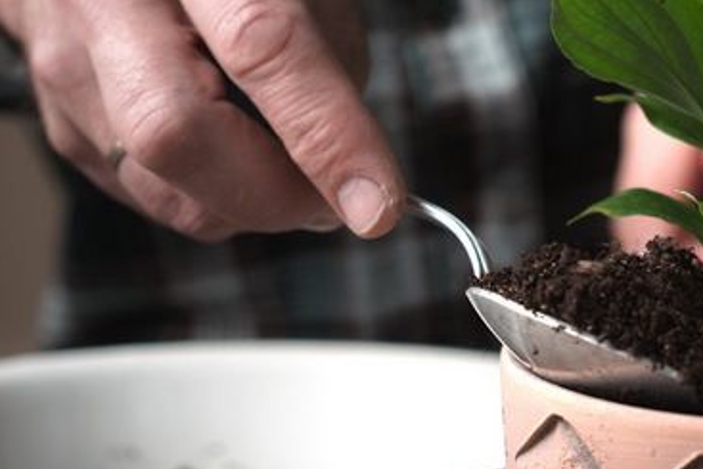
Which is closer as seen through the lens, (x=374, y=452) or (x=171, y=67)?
(x=171, y=67)

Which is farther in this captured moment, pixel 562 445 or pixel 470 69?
pixel 470 69

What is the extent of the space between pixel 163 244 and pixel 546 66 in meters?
0.25

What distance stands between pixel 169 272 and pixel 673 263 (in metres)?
0.59

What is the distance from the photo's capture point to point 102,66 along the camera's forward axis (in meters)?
0.54

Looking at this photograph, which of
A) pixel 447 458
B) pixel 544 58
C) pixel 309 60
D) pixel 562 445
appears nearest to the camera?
pixel 562 445

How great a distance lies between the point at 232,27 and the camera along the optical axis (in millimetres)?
511

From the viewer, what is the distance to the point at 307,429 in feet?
2.07

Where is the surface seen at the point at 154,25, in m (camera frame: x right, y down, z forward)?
(-0.07, -0.07, 0.54)

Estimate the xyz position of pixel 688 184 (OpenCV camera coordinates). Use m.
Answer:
(0.13, -0.02, 0.63)

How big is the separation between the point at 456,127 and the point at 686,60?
1.71 feet

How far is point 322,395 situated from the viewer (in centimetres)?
63

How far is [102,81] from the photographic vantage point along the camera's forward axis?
1.78 feet

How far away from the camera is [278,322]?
967mm

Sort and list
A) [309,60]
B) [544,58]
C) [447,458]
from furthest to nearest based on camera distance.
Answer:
[544,58] → [447,458] → [309,60]

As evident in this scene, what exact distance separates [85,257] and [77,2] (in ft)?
1.39

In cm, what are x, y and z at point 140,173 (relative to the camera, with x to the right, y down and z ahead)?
(-8, -2, 59)

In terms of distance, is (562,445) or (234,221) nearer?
(562,445)

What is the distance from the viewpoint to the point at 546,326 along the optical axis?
373mm

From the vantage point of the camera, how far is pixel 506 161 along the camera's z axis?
908 mm

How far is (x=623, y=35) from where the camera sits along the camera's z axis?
0.38 m

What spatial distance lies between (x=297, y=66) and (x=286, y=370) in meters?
0.17

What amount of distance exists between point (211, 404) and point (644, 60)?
0.31 metres
